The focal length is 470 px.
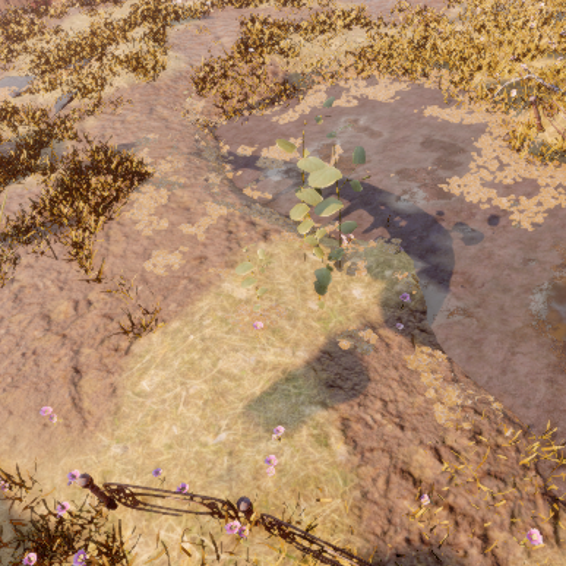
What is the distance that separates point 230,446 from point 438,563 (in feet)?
10.4

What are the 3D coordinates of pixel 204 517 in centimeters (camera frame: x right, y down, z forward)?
(-100, 297, 567)

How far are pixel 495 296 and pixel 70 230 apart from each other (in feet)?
29.6

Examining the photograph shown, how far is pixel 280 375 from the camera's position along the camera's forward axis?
24.3 ft

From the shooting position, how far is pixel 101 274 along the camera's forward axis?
9678 millimetres

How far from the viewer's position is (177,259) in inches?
389

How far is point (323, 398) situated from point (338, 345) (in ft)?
3.96

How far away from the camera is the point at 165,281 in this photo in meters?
9.47

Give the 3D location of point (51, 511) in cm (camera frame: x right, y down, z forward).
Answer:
(-311, 311, 625)

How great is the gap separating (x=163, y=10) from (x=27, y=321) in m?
17.6

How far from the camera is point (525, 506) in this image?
5.51 metres

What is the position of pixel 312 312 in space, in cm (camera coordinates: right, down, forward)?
(56, 59, 868)

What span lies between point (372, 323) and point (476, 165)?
20.0 feet

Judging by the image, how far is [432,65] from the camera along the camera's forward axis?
53.6 feet

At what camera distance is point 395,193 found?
1154cm

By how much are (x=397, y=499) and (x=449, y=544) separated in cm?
86

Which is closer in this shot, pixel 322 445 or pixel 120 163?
pixel 322 445

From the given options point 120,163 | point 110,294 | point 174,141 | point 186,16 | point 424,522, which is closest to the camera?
point 424,522

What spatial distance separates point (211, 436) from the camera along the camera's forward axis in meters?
6.66

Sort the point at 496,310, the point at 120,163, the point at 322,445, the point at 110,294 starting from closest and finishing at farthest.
the point at 322,445 → the point at 496,310 → the point at 110,294 → the point at 120,163

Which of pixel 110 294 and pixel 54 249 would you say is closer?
pixel 110 294

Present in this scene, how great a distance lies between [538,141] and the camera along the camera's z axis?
12.2 metres
